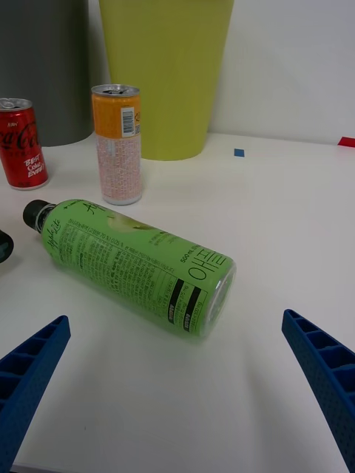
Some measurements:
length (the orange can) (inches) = 5
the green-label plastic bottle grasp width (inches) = 2
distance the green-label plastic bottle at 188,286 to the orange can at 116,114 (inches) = 8
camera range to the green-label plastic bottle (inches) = 8
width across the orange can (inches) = 2
